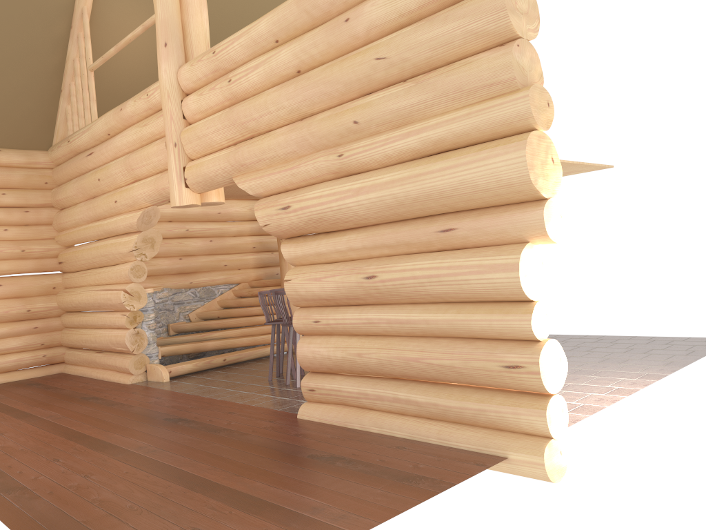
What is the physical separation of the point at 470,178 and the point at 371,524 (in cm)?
264

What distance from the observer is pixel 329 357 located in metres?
6.22

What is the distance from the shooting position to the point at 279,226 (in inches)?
264

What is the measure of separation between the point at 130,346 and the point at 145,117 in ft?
11.9

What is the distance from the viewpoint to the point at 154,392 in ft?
29.3

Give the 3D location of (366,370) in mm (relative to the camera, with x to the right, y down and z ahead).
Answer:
(130, 1013, 5892)

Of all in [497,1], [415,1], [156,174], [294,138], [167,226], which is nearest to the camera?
[497,1]

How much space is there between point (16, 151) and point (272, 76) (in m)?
7.40

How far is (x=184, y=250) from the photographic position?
1198 cm

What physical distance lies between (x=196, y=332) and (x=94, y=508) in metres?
7.88

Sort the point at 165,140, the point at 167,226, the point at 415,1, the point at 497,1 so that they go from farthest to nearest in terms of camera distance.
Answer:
the point at 167,226
the point at 165,140
the point at 415,1
the point at 497,1

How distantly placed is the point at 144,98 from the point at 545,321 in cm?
685

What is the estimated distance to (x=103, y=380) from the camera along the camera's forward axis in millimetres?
10533

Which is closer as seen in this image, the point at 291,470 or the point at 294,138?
the point at 291,470

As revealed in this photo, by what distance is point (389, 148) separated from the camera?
18.2 ft

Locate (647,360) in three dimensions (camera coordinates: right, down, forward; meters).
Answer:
(3.83, 1.24, 7.95)

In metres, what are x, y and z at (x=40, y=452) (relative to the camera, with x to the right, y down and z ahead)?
(-3.13, 1.88, 6.13)

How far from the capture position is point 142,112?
9166 mm

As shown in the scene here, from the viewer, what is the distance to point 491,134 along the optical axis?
4.83 metres

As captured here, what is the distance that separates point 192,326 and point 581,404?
307 inches

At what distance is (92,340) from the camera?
1088 centimetres

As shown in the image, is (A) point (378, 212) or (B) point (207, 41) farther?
(B) point (207, 41)
